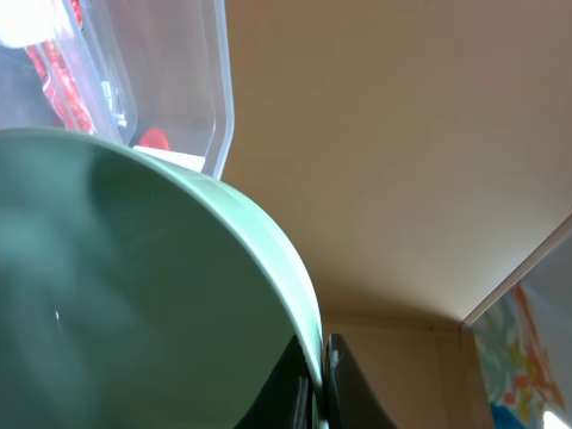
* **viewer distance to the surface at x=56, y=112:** 0.26 m.
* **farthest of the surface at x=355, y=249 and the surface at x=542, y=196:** The surface at x=355, y=249.
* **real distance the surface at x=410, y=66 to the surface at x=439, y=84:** 0.06 m.
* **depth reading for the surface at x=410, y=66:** 0.55 m.
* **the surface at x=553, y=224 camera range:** 0.78 m.
